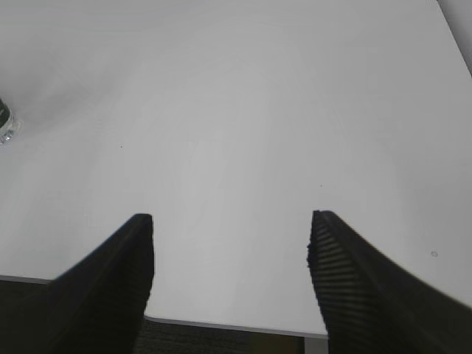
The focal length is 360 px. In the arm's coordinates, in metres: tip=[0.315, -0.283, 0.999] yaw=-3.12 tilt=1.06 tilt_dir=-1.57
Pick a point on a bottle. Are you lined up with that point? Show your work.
Bottle: at (7, 122)
Spot straight below the gripper: below the picture
Error right in the picture: about -0.245 m
Error up in the picture: about 0.237 m
Picture right, in the arm's axes = (cos(yaw), sin(yaw)) = (cos(-3.12), sin(-3.12)) = (-1.000, -0.022)
Picture up, in the arm's axes = (-sin(yaw), cos(yaw)) = (0.022, -1.000)
Move = error right * picture right + error up * picture up = -0.245 * (-1.000, -0.022) + 0.237 * (0.022, -1.000) = (0.250, -0.232) m
New position = tip + move = (0.315, -0.283) + (0.250, -0.232) = (0.565, -0.515) m
Length of the move = sqrt(0.250^2 + (-0.232)^2) = 0.341 m
Lined up (within 0.02 m)? 0.341 >= 0.02, so no
